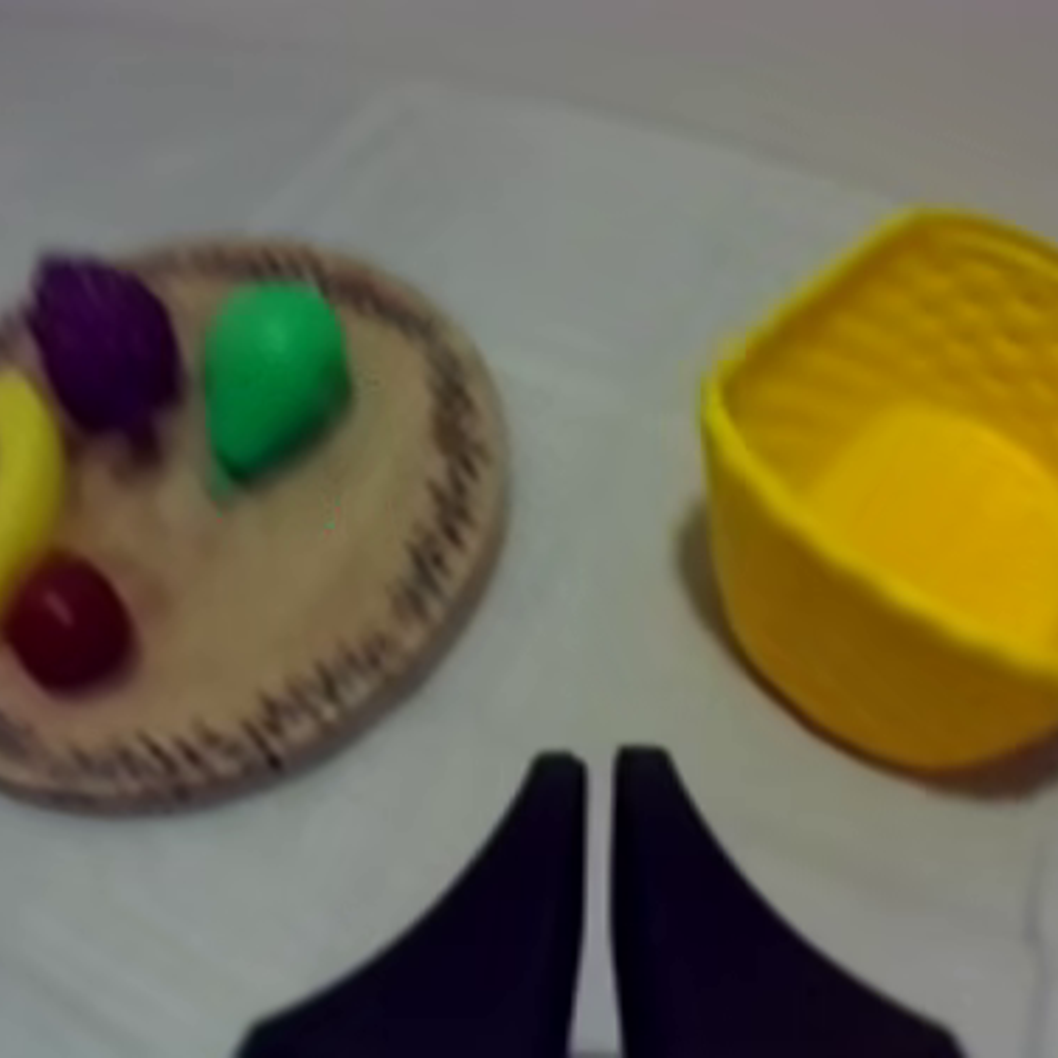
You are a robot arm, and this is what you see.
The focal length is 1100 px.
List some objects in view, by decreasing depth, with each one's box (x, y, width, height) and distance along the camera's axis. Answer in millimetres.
- green toy pear: [203, 281, 149, 214]; 428 mm
- red toy apple: [6, 552, 129, 140]; 360 mm

